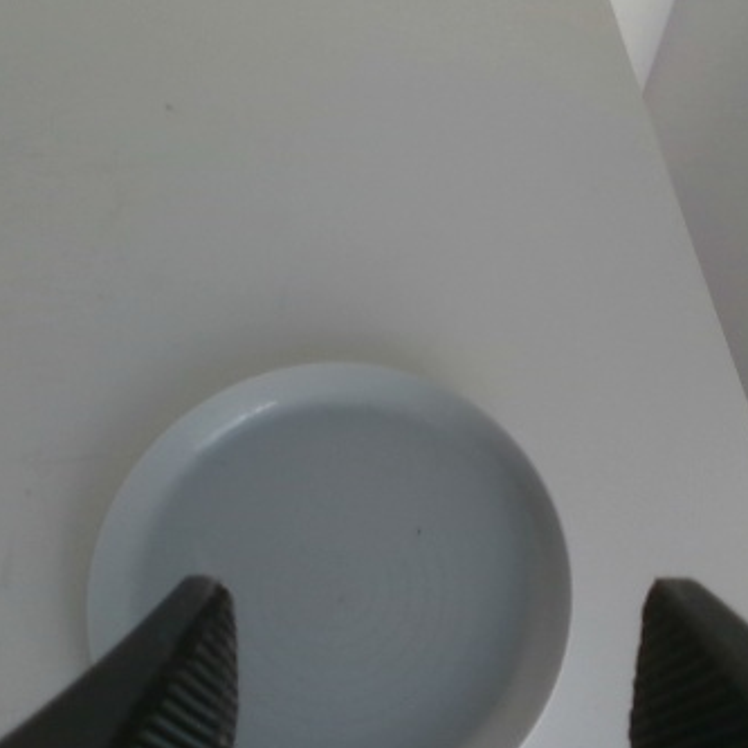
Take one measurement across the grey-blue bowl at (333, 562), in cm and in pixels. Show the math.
Real size ~ 18.9 cm
Edges: (90, 571), (569, 571)
Size in pixels = 569 - 90 = 479 px
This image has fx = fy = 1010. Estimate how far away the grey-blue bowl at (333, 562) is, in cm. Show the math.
Distance from the camera = focal length * real size / size in pixels = 1010 * 18.9 / 479 = 39.9 cm
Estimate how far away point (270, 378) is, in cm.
43.1
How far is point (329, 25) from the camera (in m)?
0.534
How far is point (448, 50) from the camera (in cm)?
52.8
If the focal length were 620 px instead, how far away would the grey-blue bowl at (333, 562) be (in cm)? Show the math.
Distance from the camera = focal length * real size / size in pixels = 620 * 18.9 / 479 = 24.5 cm
